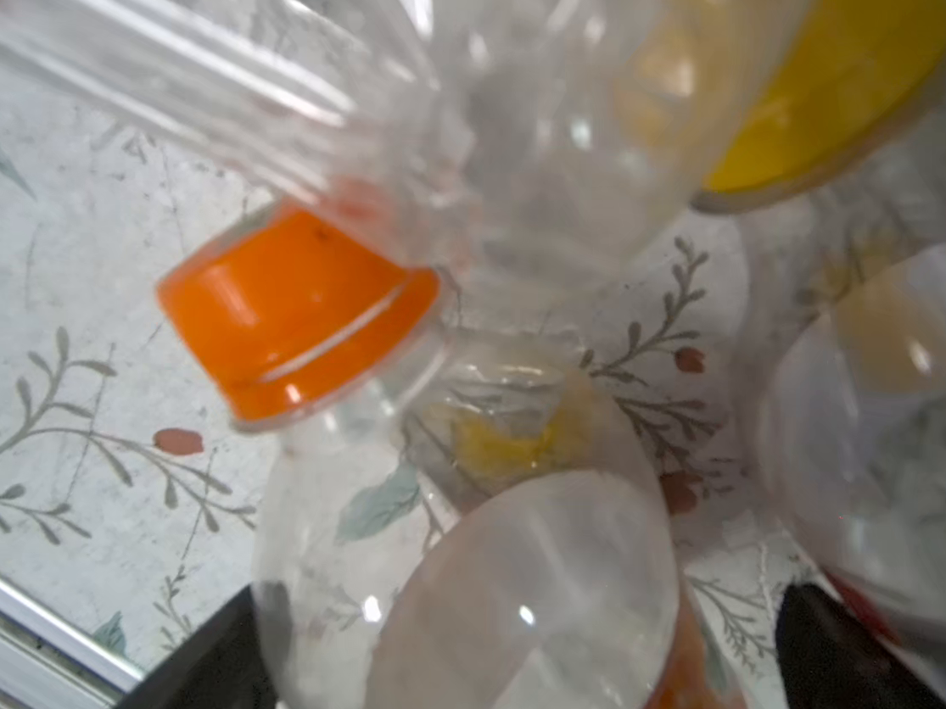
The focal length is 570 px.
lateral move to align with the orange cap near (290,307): 1 inch left
